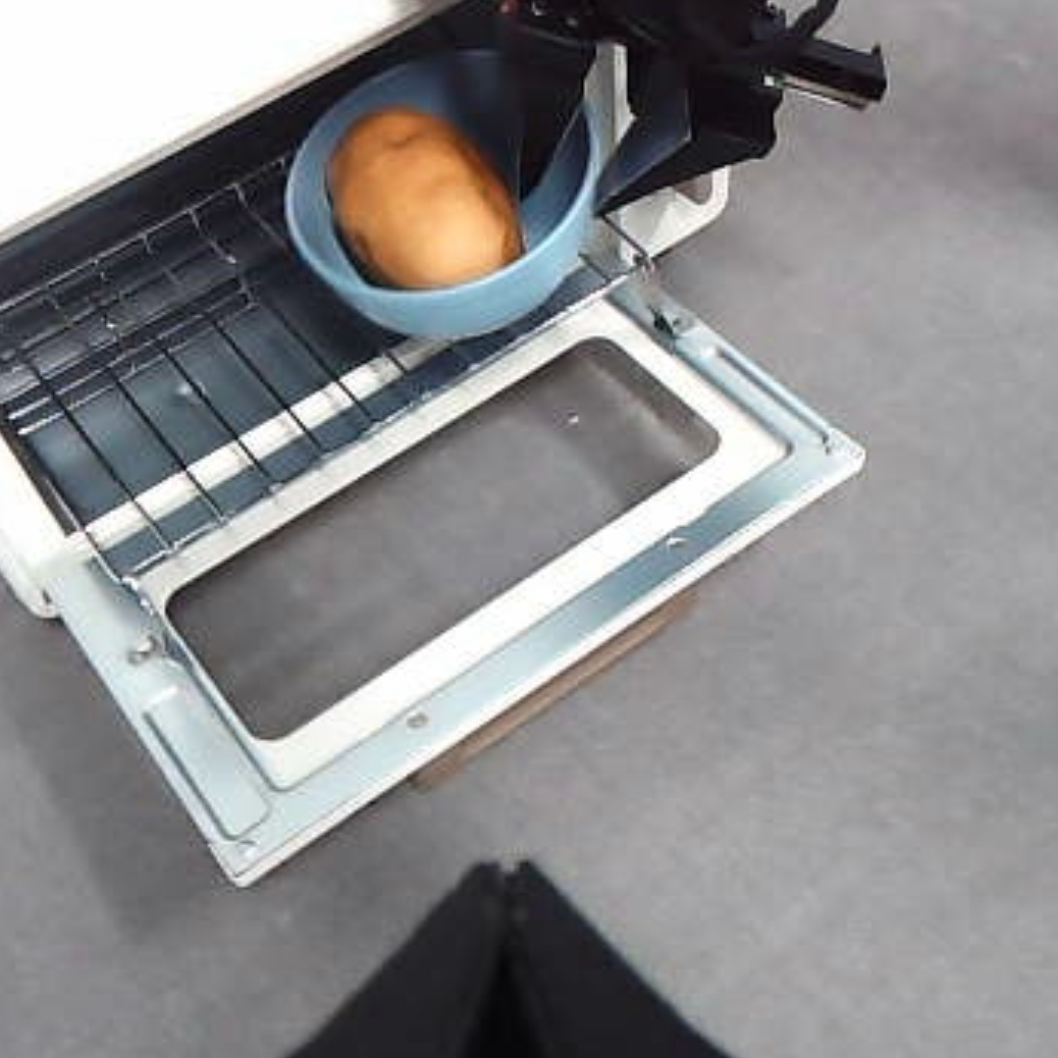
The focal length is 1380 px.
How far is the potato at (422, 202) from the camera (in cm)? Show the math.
True span ≈ 7.2 cm
Opposite edges: (402, 109), (441, 285)
Apparent span = √((441 - 402)² + (285 - 109)²) = 180 px
Depth = focal length × true span / apparent span = 1380 × 7.2 / 180 = 55.2 cm
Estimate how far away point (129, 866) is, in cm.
53.1
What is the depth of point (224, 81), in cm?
44.6
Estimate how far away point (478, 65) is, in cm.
54.1
